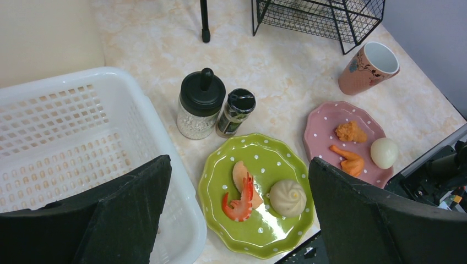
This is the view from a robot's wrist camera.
between the green plate at (266, 236) and the white basket at (83, 131), the one closer to the fingertips is the green plate.
Relative to the gripper, the mug is on the right.
Sliding the mug over to the green plate at (266, 236) would move it in the image in this vertical direction: down.
